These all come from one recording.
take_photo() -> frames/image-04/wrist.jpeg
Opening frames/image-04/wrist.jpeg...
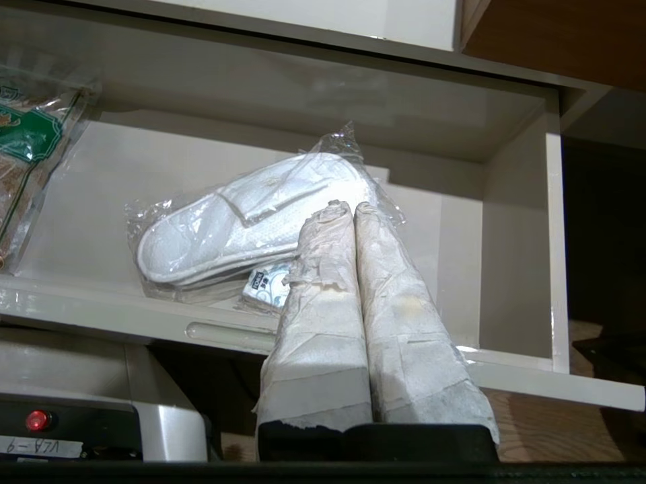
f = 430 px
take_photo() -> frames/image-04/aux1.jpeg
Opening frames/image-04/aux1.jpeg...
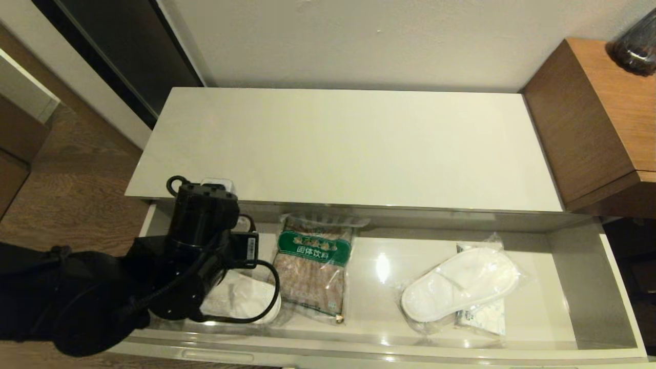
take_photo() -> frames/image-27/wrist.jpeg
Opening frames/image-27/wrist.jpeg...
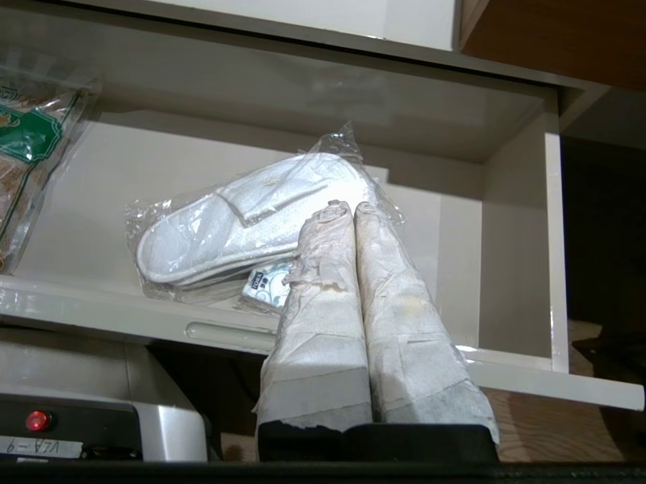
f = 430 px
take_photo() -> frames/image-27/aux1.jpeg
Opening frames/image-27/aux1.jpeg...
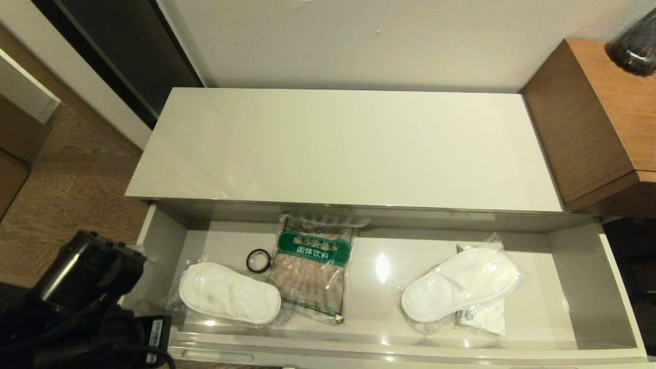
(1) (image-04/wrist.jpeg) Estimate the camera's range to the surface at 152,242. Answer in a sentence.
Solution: The surface at 152,242 lies at roughly 483 millimetres from the camera.
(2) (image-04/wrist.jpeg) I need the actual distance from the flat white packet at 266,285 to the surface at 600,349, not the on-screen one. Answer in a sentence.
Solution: The 3D distance between the flat white packet at 266,285 and the surface at 600,349 comes to 773 millimetres.
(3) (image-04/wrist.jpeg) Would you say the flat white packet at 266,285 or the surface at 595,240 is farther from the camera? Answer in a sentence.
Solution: Of the flat white packet at 266,285 and the surface at 595,240, the camera is farther from the surface at 595,240.
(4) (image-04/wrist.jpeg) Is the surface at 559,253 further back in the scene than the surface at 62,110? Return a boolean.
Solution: false
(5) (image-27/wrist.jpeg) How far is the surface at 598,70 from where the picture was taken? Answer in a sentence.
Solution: Along the camera's viewing axis, the surface at 598,70 is 376 millimetres out.
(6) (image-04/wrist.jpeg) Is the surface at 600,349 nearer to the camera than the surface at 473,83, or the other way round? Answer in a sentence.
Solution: In the comparison between the surface at 473,83 and the surface at 600,349, the closer to the camera is the surface at 473,83.
